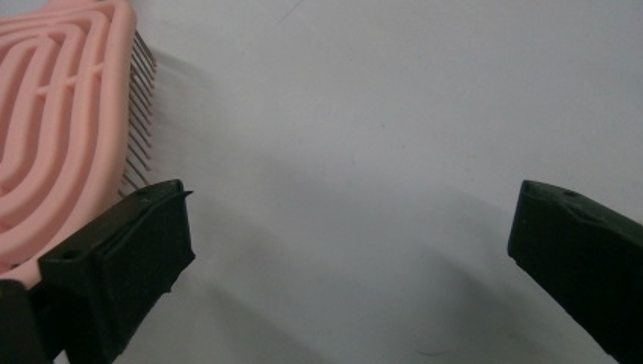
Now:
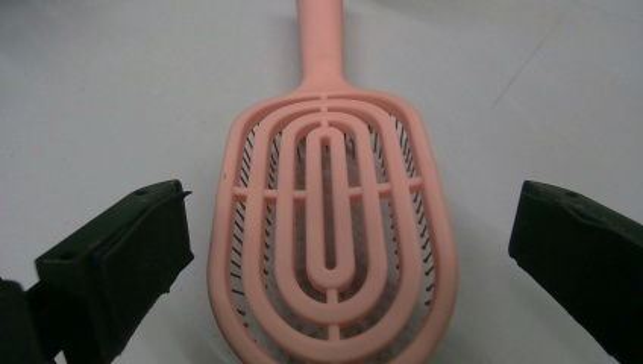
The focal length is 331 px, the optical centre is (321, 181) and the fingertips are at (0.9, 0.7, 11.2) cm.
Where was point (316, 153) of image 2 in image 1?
[13, 63]
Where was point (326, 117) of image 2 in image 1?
[45, 30]
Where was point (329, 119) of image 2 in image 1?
[49, 31]
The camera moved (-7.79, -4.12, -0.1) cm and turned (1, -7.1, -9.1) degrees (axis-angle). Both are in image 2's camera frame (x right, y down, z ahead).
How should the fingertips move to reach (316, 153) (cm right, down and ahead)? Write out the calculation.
Match in image 1: (13, 63)
Lens distortion: small
Without the rotation = (13, 63) rotated by (-1, 7.1, 9.1) degrees = (102, 41)
Disparity in x = 102 − 316 = -214 px
Pixels from centre = 102 − 321 = -219 px
Depth = (focal length × move right − pixels from centre × move ahead) / disparity = (331 × (-7.79) − (-219) × (-0.1)) / (-214) = (-2578.49 − 21.9) / (-214) = -2600.39 / (-214) = 12.2 cm
Right of the camera = (x − centre x) × depth / focal length = (316 − 321) × 12.2 / 331 = -0.2 cm
Down from the camera = (y − centre y) × depth / focal length = (153 − 181) × 12.2 / 331 = -1.0 cm
Offset = (right, down, depth) − fingertips = (-0.2, -1.0, 12.2) − (0.9, 0.7, 11.2) = (-1.1, -1.7, 1.0) cm
Would the fingertips close on that exact spot? maybe
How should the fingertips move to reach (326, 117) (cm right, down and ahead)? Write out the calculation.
Match in image 1: (45, 30)
Lens distortion: small
Without the rotation = (45, 30) rotated by (-1, 7.1, 9.1) degrees = (133, 14)
Disparity in x = 133 − 326 = -193 px
Pixels from centre = 133 − 321 = -188 px
Depth = (focal length × move right − pixels from centre × move ahead) / disparity = (331 × (-7.79) − (-188) × (-0.1)) / (-193) = (-2578.49 − 18.8) / (-193) = -2597.29 / (-193) = 13.5 cm
Right of the camera = (x − centre x) × depth / focal length = (326 − 321) × 13.5 / 331 = 0.2 cm
Down from the camera = (y − centre y) × depth / focal length = (117 − 181) × 13.5 / 331 = -2.6 cm
Offset = (right, down, depth) − fingertips = (0.2, -2.6, 13.5) − (0.9, 0.7, 11.2) = (-0.7, -3.3, 2.3) cm
Would the fingertips close on that exact spot? no
